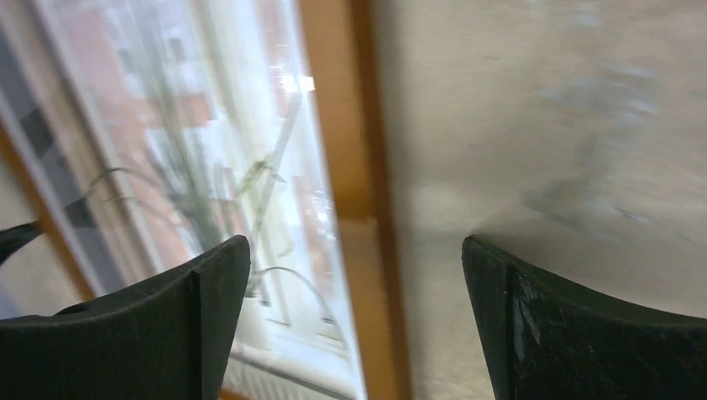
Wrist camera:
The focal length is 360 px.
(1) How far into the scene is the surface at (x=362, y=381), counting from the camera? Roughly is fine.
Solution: Around 8 inches.
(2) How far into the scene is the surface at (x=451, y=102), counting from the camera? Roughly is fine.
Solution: Around 5 inches.
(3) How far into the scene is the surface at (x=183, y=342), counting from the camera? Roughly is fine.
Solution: Around 4 inches.
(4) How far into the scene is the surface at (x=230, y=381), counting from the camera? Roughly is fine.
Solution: Around 12 inches.
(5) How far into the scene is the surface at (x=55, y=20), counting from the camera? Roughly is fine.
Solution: Around 8 inches.
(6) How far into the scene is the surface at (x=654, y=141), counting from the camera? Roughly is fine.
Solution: Around 4 inches.
